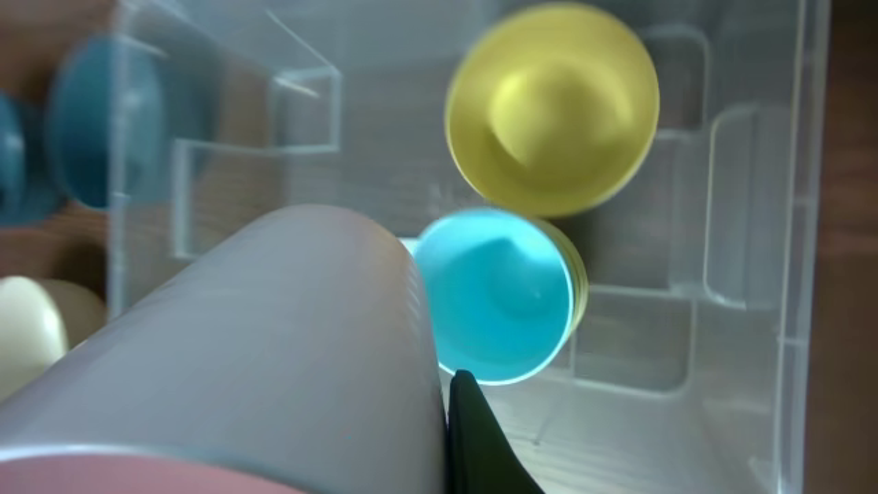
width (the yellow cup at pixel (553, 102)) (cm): 11.8
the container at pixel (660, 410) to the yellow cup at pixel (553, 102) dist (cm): 21.7
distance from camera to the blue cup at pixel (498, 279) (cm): 26.4
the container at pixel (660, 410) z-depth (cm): 29.4
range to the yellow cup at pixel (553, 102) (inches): 11.5
